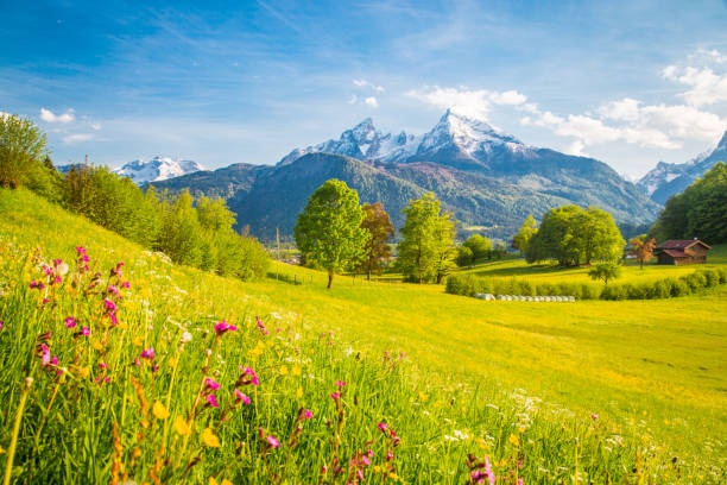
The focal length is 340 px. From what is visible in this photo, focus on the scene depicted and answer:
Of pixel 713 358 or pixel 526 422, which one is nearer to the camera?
pixel 526 422

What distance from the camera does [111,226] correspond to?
24219mm

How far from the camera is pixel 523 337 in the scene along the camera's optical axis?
27.2 meters

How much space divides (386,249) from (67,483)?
65.7 m

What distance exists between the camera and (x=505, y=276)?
78875 mm

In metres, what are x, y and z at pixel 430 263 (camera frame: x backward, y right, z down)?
(-60.84, 12.03, 3.73)

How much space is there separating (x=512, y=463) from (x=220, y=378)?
2.30 m

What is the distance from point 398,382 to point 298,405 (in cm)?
195

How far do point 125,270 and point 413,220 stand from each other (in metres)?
55.5

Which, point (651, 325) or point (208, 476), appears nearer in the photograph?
point (208, 476)

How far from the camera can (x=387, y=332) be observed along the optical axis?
22.0 meters

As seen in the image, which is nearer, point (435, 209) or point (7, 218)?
point (7, 218)

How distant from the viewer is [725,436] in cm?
1246

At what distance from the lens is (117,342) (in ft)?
7.30

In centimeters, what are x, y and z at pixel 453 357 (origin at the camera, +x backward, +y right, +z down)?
(-1795, 475, 606)

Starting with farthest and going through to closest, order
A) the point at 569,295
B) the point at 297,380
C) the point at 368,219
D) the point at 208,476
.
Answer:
the point at 368,219 > the point at 569,295 > the point at 297,380 > the point at 208,476

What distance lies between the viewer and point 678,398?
16.6 meters

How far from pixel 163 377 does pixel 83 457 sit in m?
0.91

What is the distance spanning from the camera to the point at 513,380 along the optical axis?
50.5 ft

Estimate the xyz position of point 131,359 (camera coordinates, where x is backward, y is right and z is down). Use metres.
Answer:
(-2.26, -1.54, 0.78)

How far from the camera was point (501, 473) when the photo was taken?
8.04ft

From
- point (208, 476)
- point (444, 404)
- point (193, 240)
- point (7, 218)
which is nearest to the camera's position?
point (208, 476)

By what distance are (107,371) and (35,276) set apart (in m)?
2.26
